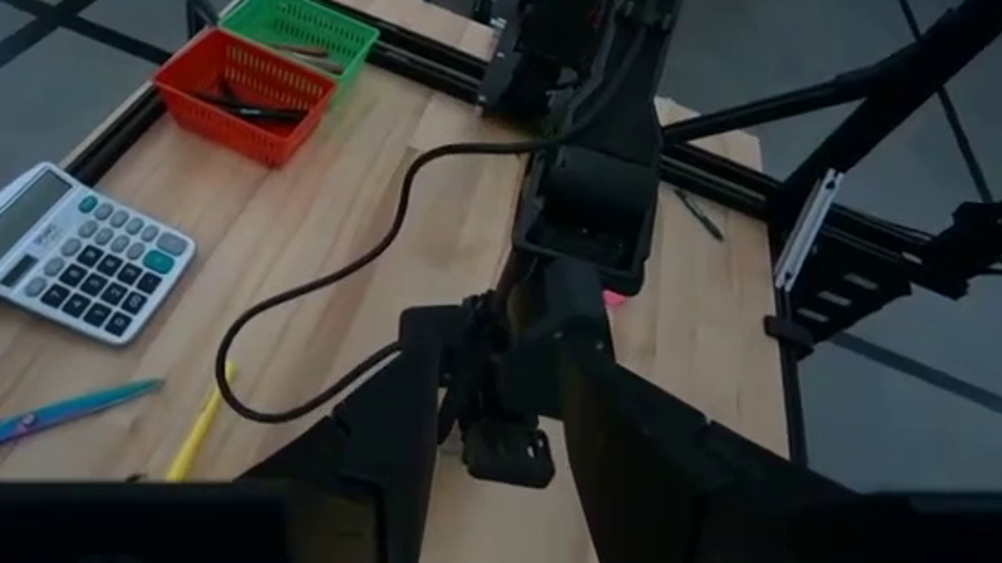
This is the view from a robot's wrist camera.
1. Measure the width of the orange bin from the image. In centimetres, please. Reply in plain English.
Around 16.1 centimetres across.
